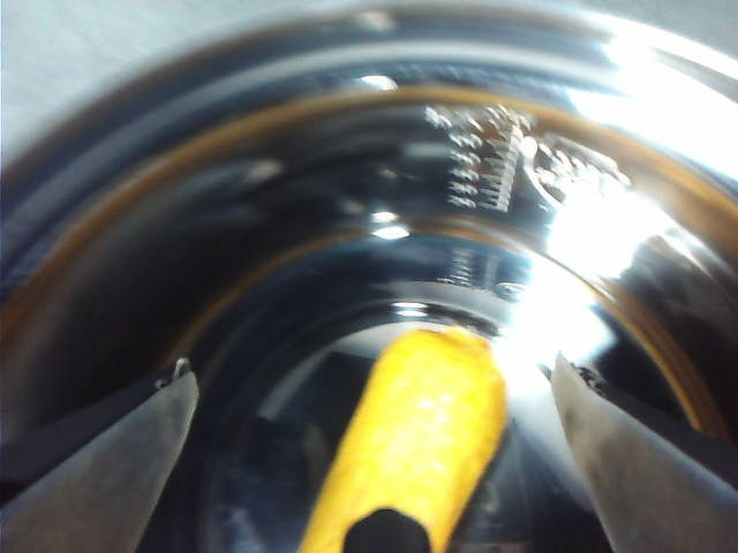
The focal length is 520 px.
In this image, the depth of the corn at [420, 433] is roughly 4 inches.
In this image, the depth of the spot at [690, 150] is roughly 5 inches.
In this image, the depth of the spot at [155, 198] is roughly 6 inches.
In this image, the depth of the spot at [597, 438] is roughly 4 inches.
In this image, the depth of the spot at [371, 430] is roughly 5 inches.
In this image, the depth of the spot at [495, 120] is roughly 6 inches.
